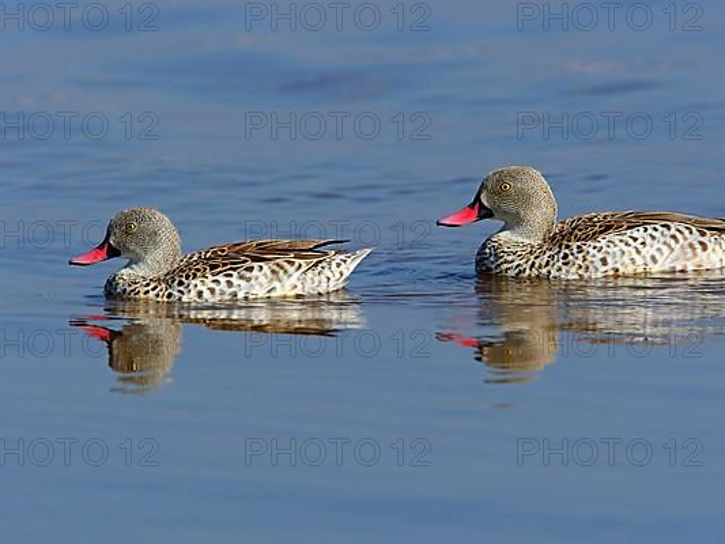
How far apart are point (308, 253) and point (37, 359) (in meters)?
3.22

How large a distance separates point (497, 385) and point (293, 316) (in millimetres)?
3029

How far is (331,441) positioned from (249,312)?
422 centimetres

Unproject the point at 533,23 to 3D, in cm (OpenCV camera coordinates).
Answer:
(203, -294, 2561)

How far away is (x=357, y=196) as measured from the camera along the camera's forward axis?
18.3m

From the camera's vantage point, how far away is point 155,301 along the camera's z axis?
47.6 ft

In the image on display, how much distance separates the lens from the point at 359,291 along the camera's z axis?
14.9 m

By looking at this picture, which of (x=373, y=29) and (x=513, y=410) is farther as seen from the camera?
(x=373, y=29)

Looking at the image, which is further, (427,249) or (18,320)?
(427,249)

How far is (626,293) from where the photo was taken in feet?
47.7

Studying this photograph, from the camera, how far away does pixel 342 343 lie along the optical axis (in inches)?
487

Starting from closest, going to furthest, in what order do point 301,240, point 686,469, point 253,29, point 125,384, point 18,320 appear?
point 686,469 < point 125,384 < point 18,320 < point 301,240 < point 253,29

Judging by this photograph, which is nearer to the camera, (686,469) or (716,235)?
(686,469)

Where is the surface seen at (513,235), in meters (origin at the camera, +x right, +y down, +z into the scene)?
(1.12, -0.27, 16.07)

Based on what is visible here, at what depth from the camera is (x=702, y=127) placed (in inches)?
812

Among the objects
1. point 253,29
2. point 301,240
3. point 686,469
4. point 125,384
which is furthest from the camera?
point 253,29

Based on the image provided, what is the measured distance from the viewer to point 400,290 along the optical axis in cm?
1482

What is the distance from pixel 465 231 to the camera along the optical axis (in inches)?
699

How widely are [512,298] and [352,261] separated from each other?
113cm

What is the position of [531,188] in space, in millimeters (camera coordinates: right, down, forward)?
(1252, -621, 16038)

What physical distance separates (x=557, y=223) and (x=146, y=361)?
16.9 feet

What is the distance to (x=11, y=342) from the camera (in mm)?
12632

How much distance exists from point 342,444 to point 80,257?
5.57 m
